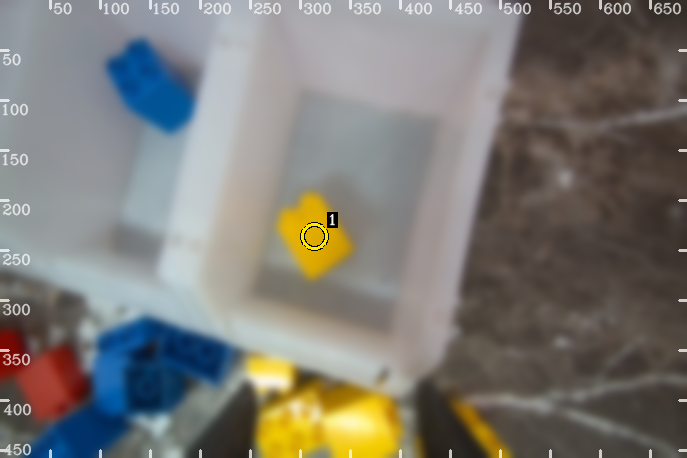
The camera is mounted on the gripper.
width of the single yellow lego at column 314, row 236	3.1 cm
